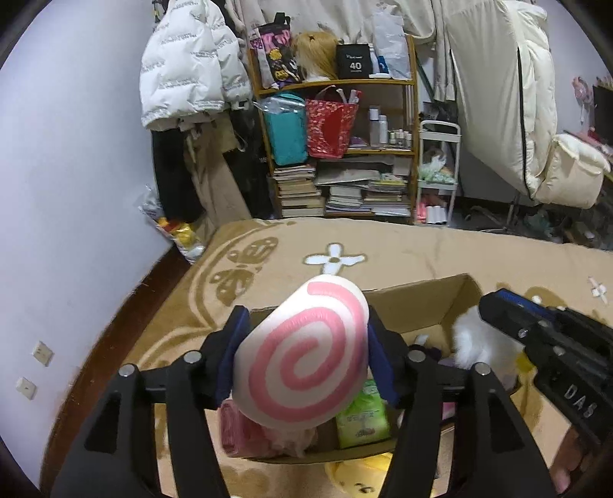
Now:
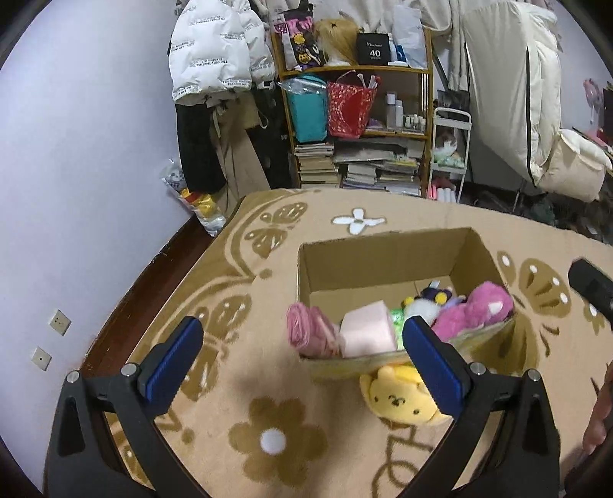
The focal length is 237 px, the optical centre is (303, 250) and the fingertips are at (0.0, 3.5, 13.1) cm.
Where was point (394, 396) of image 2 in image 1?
[362, 484]
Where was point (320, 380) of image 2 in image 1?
[279, 463]
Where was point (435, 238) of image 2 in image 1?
[423, 291]
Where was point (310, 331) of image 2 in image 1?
[244, 436]
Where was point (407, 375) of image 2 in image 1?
[378, 464]
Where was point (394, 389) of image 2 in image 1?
[362, 477]
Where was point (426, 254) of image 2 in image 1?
[411, 307]
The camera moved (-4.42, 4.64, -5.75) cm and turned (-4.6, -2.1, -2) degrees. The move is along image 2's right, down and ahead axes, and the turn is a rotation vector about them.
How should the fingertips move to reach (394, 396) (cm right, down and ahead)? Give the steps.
In image 1: (362, 484)
Lens distortion: too large to triangulate
Estimated depth ≈ 19.5 cm
Right of the camera ≈ 9.4 cm
Down from the camera ≈ 15.0 cm
From the fingertips = (right, down, depth) − fingertips = (9.4, 15.0, 19.5) − (0.0, 3.5, 13.1) = (9.4, 11.5, 6.4) cm
Would closing now pinch that exact spot? no
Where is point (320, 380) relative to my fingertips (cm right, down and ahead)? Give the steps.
In image 1: (279, 463)
Lens distortion: too large to triangulate
Estimated depth ≈ 26.2 cm
Right of the camera ≈ 2.1 cm
Down from the camera ≈ 16.2 cm
From the fingertips = (right, down, depth) − fingertips = (2.1, 16.2, 26.2) − (0.0, 3.5, 13.1) = (2.1, 12.7, 13.1) cm
Would closing now pinch that exact spot? no
